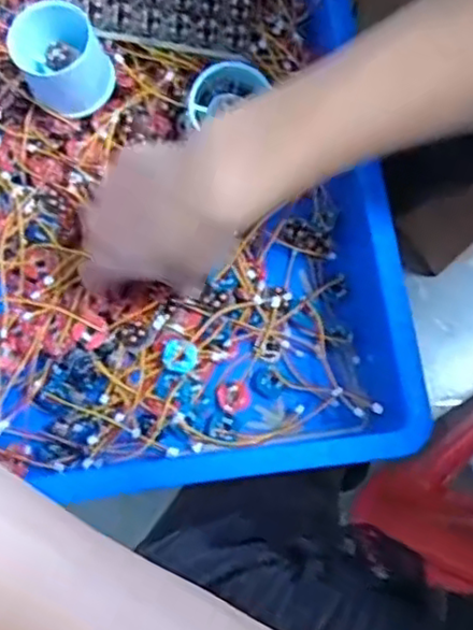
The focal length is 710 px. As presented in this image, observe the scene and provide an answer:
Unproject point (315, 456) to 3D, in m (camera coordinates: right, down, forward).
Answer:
(0.043, 0.077, 0.391)

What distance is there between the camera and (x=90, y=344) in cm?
44.2

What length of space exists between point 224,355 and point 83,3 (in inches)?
9.71

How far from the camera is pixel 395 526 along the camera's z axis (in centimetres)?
76.8

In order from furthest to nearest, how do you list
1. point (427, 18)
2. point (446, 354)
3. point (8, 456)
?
point (446, 354) > point (8, 456) > point (427, 18)

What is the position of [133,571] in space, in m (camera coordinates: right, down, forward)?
(-0.036, 0.089, 0.253)

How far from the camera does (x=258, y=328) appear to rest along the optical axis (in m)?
0.459

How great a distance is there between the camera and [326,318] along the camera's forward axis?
468mm

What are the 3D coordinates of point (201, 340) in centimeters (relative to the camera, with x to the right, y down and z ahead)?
(-2.2, 1.6, 45.4)

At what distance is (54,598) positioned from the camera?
23.4cm

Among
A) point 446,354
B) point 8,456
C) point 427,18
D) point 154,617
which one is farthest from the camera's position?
point 446,354

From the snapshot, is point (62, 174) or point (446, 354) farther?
point (446, 354)

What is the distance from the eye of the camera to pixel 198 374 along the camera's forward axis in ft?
1.504

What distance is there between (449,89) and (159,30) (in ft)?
0.821

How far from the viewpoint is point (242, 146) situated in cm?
30.8

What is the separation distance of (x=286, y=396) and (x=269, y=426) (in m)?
0.022

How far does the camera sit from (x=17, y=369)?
0.455 metres

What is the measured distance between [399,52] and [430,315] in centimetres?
71.6

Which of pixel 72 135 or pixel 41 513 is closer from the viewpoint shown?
pixel 41 513

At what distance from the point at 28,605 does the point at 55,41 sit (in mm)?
350

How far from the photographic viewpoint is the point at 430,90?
28.0 cm

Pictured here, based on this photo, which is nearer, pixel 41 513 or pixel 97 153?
pixel 41 513

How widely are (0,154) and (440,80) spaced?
0.310 metres
